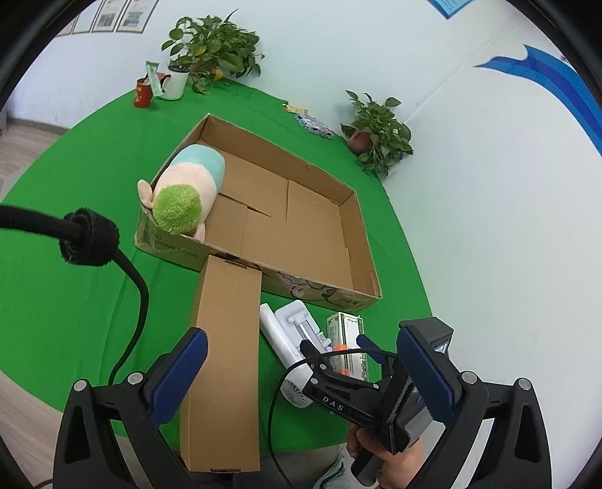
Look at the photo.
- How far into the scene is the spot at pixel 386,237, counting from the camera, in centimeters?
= 79.7
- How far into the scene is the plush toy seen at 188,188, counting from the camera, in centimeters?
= 25.1
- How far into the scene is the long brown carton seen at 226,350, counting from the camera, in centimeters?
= 24.1
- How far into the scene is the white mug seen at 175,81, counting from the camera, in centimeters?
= 48.7
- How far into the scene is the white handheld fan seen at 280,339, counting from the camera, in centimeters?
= 31.6
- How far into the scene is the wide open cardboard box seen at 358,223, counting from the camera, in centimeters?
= 56.9
